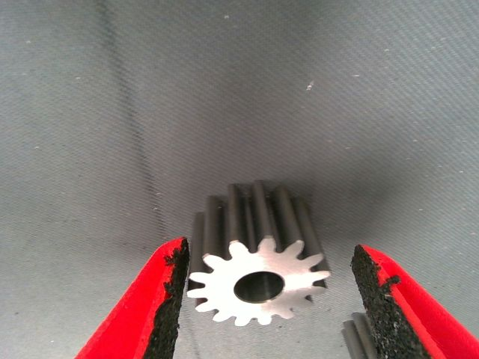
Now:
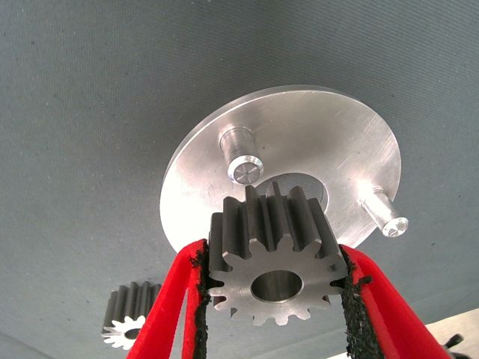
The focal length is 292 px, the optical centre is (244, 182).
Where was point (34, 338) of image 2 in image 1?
[219, 339]
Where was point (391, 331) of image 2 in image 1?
on the gripper
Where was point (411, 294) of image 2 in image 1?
out of view
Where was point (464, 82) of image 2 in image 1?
out of view
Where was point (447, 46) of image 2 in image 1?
out of view
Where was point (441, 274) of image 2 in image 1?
out of view
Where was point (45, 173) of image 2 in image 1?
out of view
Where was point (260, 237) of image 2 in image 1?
on the gripper
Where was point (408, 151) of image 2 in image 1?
out of view
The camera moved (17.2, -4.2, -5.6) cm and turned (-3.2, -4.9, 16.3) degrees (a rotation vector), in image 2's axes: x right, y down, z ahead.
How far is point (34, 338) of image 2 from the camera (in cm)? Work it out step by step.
Match in image 1: (219, 339)
Lens distortion: small
Corrected for the turn = (219, 339) rotated by (3.2, 4.9, -16.3) degrees = (286, 316)
Disparity in x = 286 − 34 = 252 px
Pixels from centre = 286 − 244 = 42 px
Depth = (focal length × move right − pixels from centre × move ahead) / disparity = (292 × 17.2 − 42 × (-5.6)) / 252 = (5022.4 − (-235.2)) / 252 = 5257.6 / 252 = 20.9 cm
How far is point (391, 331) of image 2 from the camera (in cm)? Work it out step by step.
Match in image 1: it moves with the camera, so can't triangulate
Depth ≈ 6.4 cm
